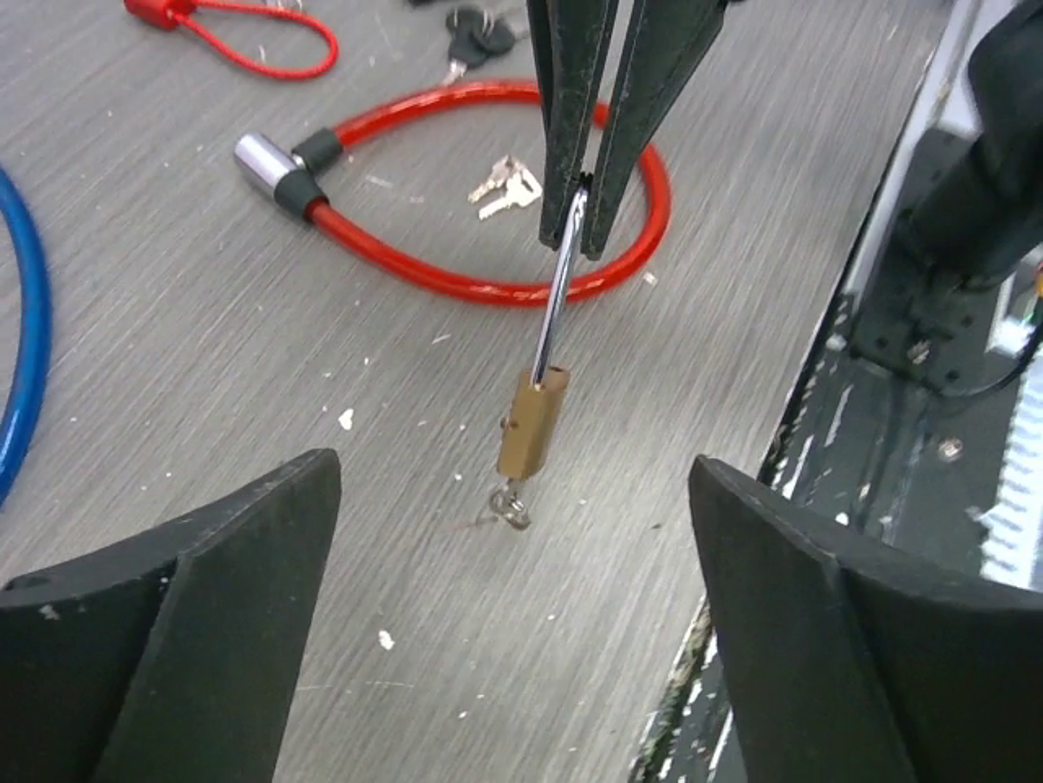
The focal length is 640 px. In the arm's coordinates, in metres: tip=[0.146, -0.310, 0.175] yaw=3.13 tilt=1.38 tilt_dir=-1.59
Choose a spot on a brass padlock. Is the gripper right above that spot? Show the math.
Brass padlock: at (530, 423)
Going straight down, the gripper lands at: (489, 598)
Gap right in the image ~ 0.005 m
Gap up in the image ~ 0.016 m
Image right, in the arm's axes = (cos(yaw), sin(yaw)) = (cos(3.13), sin(3.13)) = (-1.000, 0.012)
Image up, in the arm's axes = (-sin(yaw), cos(yaw)) = (-0.012, -1.000)
Move = gap right * image right + gap up * image up = 0.005 * (-1.000, 0.012) + 0.016 * (-0.012, -1.000) = (-0.005, -0.016) m
Goal = tip + move = (0.146, -0.310) + (-0.005, -0.016) = (0.141, -0.326) m
Length of the move = sqrt((-0.005)**2 + (-0.016)**2) = 0.017 m
Lined up (within 0.02 m)? 0.017 < 0.02, so yes
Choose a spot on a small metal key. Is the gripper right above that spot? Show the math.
Small metal key: at (523, 188)
Going straight down, the gripper lands at: (489, 598)
Gap right in the image ~ 0.012 m
Gap up in the image ~ 0.236 m
Image right, in the arm's axes = (cos(yaw), sin(yaw)) = (cos(3.13), sin(3.13)) = (-1.000, 0.012)
Image up, in the arm's axes = (-sin(yaw), cos(yaw)) = (-0.012, -1.000)
Move = gap right * image right + gap up * image up = 0.012 * (-1.000, 0.012) + 0.236 * (-0.012, -1.000) = (-0.015, -0.236) m
Goal = tip + move = (0.146, -0.310) + (-0.015, -0.236) = (0.131, -0.546) m
Length of the move = sqrt((-0.015)**2 + (-0.236)**2) = 0.236 m
Lined up (within 0.02 m)? 0.236 >= 0.02, so no
